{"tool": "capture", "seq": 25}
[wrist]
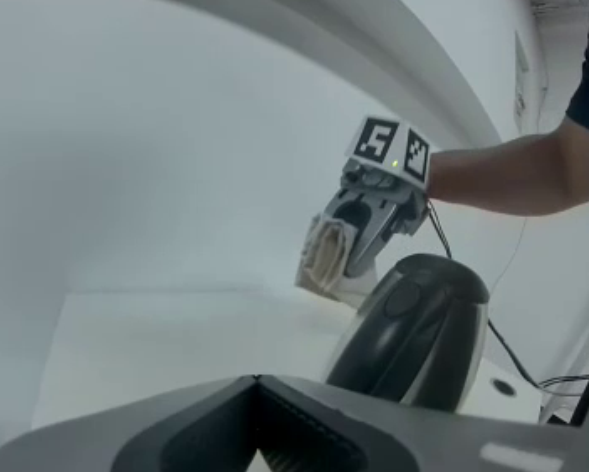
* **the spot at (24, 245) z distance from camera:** 29.1 cm
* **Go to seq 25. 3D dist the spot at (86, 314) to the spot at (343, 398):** 44.2 cm
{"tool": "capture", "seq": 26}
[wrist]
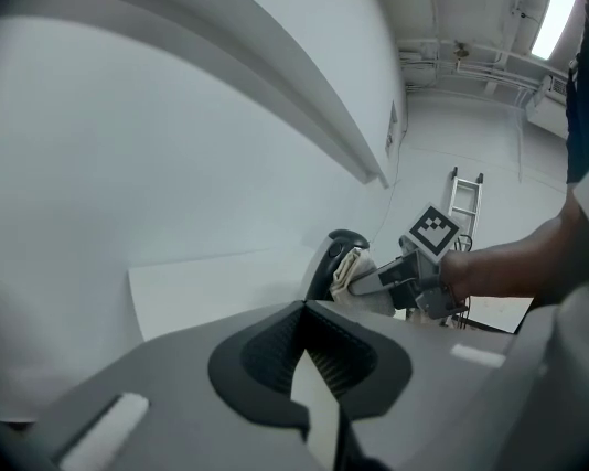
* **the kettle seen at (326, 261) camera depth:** 26.1 cm
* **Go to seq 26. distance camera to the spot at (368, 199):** 160.6 cm
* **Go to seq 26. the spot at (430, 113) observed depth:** 145.2 cm
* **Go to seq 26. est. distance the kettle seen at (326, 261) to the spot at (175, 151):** 44.2 cm
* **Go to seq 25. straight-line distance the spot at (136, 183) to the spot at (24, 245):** 23.3 cm
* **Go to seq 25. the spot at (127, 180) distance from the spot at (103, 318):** 24.0 cm
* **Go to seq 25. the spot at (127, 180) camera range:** 37.7 cm
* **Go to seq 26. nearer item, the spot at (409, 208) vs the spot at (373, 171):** the spot at (373, 171)
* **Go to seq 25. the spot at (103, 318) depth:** 33.2 cm
